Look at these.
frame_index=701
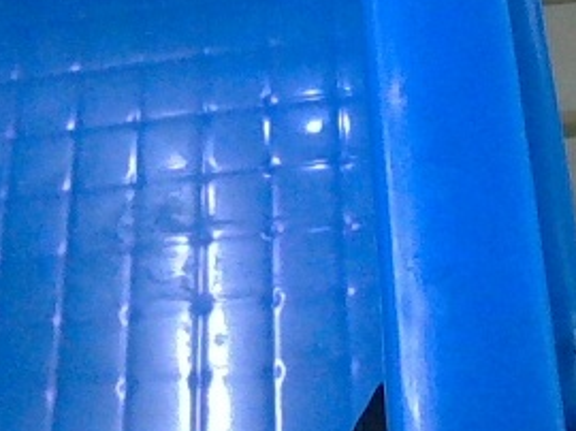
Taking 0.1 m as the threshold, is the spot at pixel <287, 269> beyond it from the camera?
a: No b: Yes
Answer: b
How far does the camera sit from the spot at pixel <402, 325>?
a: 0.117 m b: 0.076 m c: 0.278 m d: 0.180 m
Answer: b
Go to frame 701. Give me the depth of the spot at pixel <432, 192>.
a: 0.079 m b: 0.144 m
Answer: a
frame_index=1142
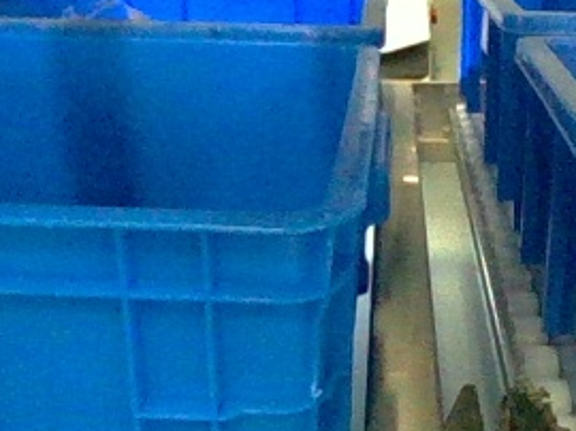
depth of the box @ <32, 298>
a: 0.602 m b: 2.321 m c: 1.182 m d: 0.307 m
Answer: d
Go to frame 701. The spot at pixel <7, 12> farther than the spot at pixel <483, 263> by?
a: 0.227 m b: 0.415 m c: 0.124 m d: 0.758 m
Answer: a
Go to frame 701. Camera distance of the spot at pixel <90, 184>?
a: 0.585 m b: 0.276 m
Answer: b
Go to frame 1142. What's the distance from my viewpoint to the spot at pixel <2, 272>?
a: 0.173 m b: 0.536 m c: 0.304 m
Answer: c
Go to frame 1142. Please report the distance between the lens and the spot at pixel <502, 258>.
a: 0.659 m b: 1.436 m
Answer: a
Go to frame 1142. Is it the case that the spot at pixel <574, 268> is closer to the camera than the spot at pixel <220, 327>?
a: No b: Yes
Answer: a
